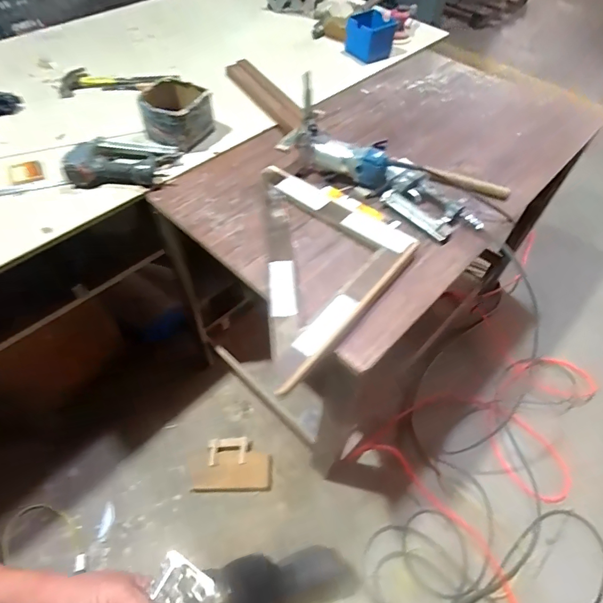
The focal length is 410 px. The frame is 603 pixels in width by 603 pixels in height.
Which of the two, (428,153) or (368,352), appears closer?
(368,352)

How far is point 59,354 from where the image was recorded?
1.204 metres

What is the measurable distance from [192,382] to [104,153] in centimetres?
91.6

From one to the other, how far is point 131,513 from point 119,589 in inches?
40.25

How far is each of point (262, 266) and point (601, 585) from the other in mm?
1390

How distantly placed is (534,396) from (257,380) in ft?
3.470

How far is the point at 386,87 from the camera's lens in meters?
1.356

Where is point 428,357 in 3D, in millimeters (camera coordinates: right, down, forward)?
(513, 227, 1638)

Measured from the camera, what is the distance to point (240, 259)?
85.2 cm

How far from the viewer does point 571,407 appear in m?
1.550

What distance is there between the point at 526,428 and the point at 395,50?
1457 millimetres

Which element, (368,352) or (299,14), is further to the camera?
(299,14)

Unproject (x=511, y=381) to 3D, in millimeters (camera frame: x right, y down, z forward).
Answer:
(822, 313, 1585)

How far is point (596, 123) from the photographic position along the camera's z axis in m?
1.210

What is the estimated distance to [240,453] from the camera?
1.349 m

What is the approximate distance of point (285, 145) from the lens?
3.250 ft

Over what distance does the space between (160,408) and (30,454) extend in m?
0.431

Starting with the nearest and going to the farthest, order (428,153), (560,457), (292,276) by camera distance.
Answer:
(292,276)
(428,153)
(560,457)

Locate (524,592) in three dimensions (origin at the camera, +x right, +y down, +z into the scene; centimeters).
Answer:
(63.9, 83.3, 116.3)

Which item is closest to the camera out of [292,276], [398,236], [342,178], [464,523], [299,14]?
[292,276]

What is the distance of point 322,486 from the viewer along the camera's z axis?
132.4 centimetres

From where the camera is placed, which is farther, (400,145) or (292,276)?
(400,145)

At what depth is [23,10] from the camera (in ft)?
6.392
